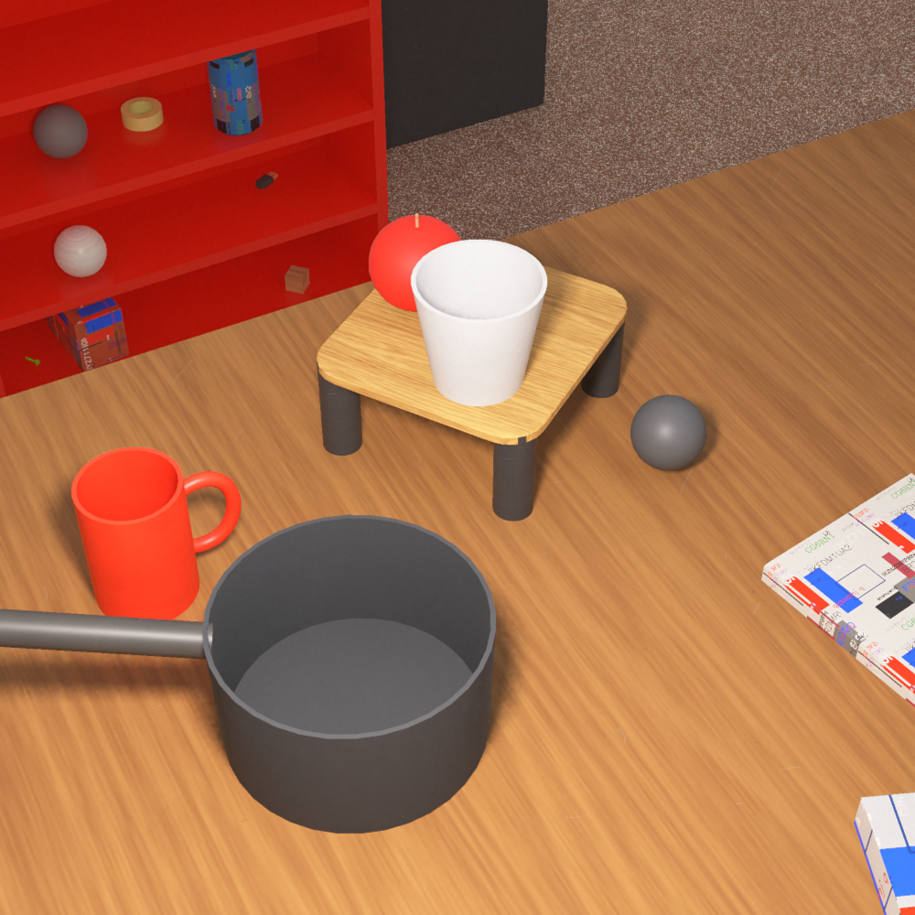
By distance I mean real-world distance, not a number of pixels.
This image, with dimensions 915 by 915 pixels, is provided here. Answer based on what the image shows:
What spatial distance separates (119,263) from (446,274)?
1.15m

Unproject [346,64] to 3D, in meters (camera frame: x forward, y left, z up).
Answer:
(2.177, 0.149, 0.526)

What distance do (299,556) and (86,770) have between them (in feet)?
0.59

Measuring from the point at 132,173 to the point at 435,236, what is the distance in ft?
3.30

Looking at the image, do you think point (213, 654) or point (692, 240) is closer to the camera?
point (213, 654)

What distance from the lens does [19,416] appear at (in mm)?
1211

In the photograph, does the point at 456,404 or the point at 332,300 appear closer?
the point at 456,404

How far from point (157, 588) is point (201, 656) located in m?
0.12

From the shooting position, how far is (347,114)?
213.6cm

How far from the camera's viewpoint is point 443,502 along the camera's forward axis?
114.5 centimetres

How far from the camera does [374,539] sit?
3.324ft

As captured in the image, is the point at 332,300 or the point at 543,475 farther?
the point at 332,300

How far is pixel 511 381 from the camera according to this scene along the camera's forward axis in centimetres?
109.0

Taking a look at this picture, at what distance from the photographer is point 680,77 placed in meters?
2.81

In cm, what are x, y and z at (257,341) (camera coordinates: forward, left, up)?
(127.4, 15.6, 9.1)

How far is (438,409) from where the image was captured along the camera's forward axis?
1096 mm

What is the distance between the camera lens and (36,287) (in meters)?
2.11

